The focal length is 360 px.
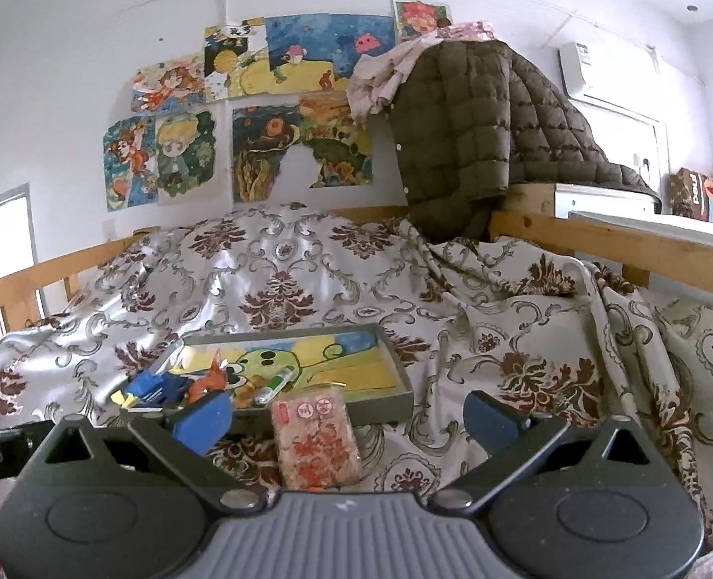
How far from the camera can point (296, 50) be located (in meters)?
1.194

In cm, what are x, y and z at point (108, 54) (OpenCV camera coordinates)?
(-105.8, -104.0, 104.9)

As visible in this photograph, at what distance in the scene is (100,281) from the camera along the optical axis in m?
0.765

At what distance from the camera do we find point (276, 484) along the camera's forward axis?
30.9 cm

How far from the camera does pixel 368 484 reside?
0.992 feet

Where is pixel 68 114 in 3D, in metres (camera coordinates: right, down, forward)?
(-1.252, -0.794, 1.082)

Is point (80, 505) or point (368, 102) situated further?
point (368, 102)

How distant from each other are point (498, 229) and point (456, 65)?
48.5 cm

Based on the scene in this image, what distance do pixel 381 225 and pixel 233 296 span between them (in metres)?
0.619

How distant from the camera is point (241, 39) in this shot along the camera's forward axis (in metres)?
1.148

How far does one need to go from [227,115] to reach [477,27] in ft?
3.251

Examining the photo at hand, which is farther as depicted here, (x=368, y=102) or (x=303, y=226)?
(x=368, y=102)

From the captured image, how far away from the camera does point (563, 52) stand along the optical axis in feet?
4.168

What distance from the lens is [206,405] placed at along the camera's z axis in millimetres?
104

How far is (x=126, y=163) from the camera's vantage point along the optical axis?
1.195 meters

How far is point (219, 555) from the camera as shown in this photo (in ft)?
0.127

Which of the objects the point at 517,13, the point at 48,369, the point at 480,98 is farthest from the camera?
the point at 517,13

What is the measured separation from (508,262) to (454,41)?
0.769 m

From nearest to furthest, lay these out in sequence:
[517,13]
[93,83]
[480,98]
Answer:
[480,98] < [93,83] < [517,13]

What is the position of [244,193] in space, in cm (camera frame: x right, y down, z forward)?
(-42.1, -36.6, 130.3)

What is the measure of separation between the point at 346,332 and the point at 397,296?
0.749 ft

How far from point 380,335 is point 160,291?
1.789ft

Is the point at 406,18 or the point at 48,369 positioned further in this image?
the point at 406,18
